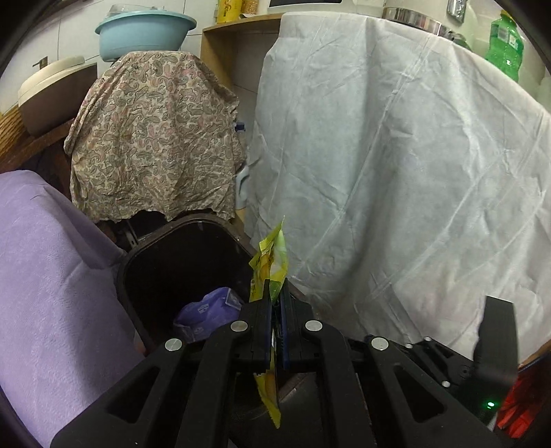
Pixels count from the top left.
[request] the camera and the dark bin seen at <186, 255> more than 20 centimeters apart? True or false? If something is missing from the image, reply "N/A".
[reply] True
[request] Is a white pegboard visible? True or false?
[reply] False
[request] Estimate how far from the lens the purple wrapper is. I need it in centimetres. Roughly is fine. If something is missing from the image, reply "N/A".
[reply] 41 centimeters
